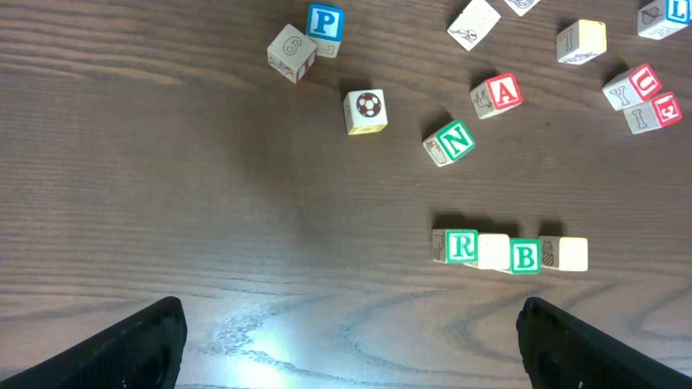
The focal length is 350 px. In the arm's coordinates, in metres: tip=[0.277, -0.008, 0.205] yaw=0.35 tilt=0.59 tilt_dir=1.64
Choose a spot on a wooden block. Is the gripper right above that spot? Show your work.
Wooden block: at (448, 145)
Going straight down, the gripper lands at: (301, 258)
Error right in the picture ≈ 0.122 m
Error up in the picture ≈ 0.099 m
Picture right, in the arm's axes = (cos(yaw), sin(yaw)) = (cos(0.35), sin(0.35)) = (0.939, 0.343)
Picture up, in the arm's axes = (-sin(yaw), cos(yaw)) = (-0.343, 0.939)
Move = error right × picture right + error up × picture up = 0.122 × (0.939, 0.343) + 0.099 × (-0.343, 0.939) = (0.081, 0.135) m
Target = tip + move = (0.277, -0.008) + (0.081, 0.135) = (0.358, 0.127) m
Length of the move = √(0.081² + 0.135²) = 0.157 m
Lined up (within 0.02 m)? 0.157 ≥ 0.02, so no
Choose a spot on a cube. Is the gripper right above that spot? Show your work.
Cube: at (292, 50)
Going straight down, the gripper lands at: (301, 258)
Error right in the picture ≈ -0.013 m
Error up in the picture ≈ 0.173 m
Picture right, in the arm's axes = (cos(yaw), sin(yaw)) = (cos(0.35), sin(0.35)) = (0.939, 0.343)
Picture up, in the arm's axes = (-sin(yaw), cos(yaw)) = (-0.343, 0.939)
Move = error right × picture right + error up × picture up = -0.013 × (0.939, 0.343) + 0.173 × (-0.343, 0.939) = (-0.072, 0.158) m
Target = tip + move = (0.277, -0.008) + (-0.072, 0.158) = (0.205, 0.150) m
Length of the move = √((-0.072)² + 0.158²) = 0.174 m
Lined up (within 0.02 m)? 0.174 ≥ 0.02, so no
